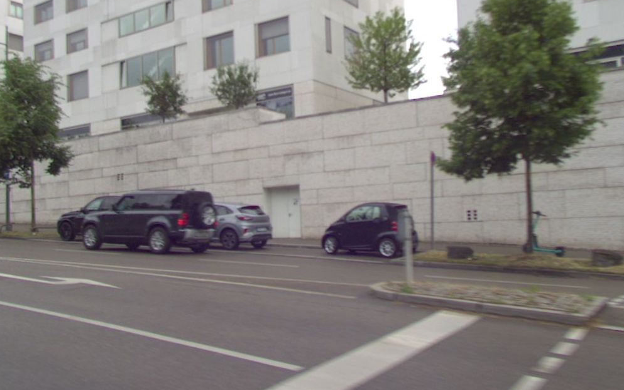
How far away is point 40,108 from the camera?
27536mm

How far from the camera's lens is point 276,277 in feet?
42.2

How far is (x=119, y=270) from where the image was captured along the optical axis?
1418 centimetres

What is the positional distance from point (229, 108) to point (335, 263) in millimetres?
15313

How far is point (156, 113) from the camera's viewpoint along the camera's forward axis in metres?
33.9

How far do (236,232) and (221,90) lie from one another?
1252cm

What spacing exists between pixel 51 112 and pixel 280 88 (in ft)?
39.8

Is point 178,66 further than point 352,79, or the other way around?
point 178,66

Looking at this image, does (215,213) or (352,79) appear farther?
(352,79)

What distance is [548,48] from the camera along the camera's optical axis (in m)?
15.3

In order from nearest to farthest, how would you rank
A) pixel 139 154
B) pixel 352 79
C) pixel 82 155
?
pixel 352 79 < pixel 139 154 < pixel 82 155

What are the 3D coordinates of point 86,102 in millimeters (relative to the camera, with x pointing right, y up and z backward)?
(-15872, 6315, -43114)

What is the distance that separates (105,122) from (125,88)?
8.83ft

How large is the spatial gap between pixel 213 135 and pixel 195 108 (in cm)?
727

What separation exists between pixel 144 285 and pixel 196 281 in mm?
1138

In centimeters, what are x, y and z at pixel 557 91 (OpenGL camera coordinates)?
(572, 236, -1501)

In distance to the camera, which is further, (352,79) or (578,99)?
(352,79)

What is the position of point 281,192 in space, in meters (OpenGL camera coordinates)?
(-1.39, 0.12, -28.12)

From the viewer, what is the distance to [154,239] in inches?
713

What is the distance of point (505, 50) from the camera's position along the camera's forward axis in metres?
16.0

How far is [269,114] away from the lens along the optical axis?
95.9ft

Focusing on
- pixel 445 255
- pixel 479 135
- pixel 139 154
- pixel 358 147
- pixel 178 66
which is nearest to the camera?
pixel 479 135

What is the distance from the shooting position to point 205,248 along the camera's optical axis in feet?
58.8
